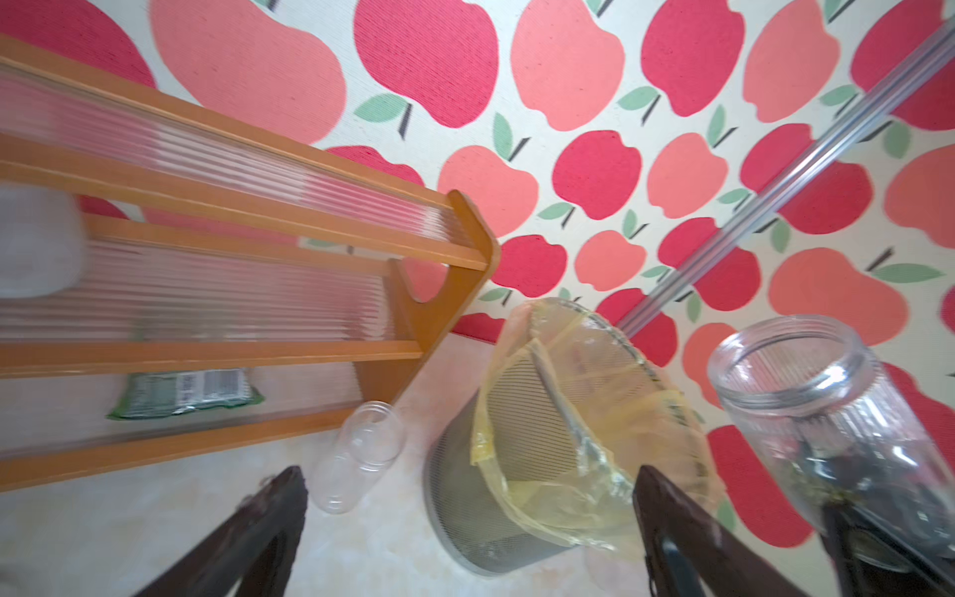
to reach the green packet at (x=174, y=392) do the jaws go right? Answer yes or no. no
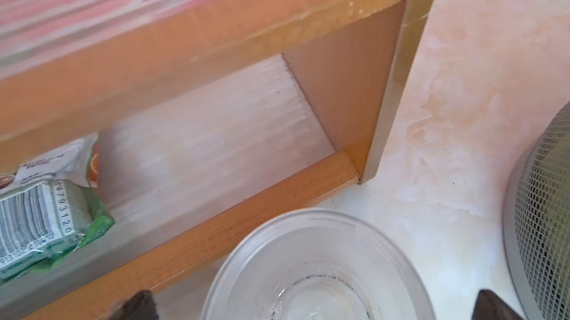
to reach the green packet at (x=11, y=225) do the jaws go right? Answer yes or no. no
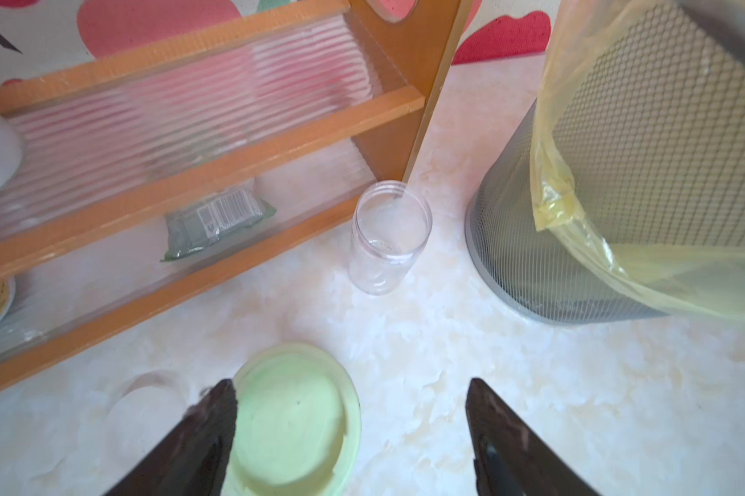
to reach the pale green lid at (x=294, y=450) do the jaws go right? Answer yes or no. no
